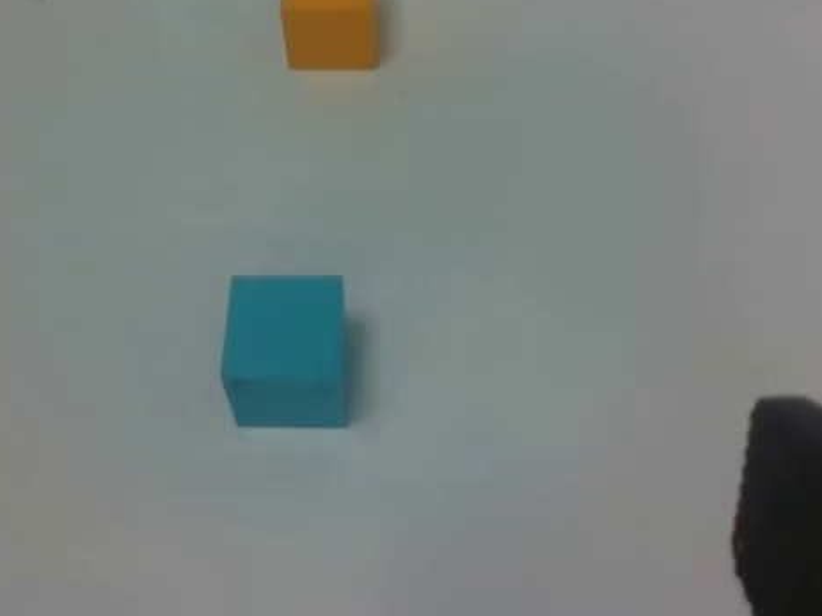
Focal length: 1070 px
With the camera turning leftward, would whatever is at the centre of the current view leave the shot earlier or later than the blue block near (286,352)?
earlier
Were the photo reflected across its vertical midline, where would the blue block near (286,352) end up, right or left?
right
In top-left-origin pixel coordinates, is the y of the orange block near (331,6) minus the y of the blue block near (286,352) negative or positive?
negative
